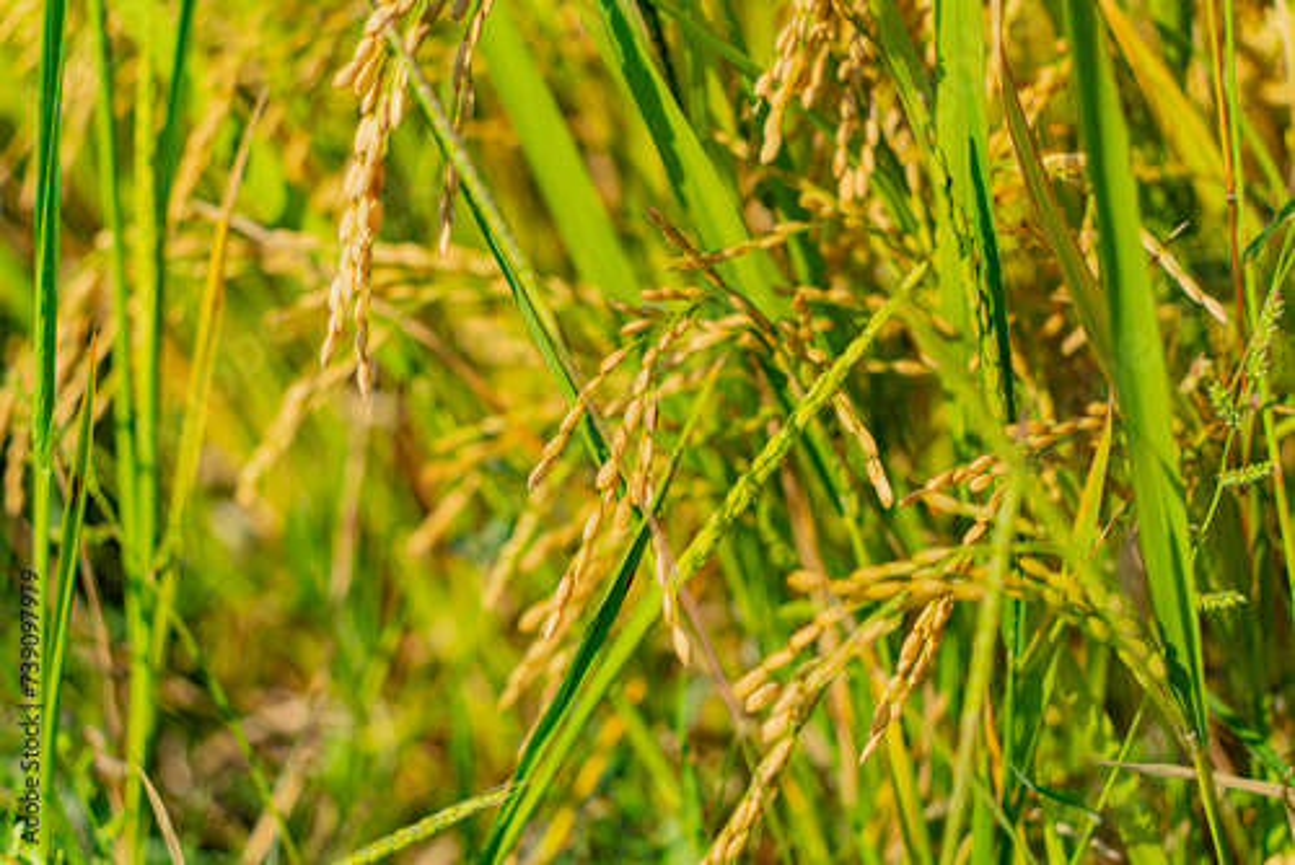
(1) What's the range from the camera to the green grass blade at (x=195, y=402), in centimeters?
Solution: Maybe 51.4 cm.
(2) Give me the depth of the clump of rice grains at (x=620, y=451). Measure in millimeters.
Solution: 358 mm.
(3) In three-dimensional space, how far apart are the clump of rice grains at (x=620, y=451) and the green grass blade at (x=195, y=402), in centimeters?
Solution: About 22.8 cm.
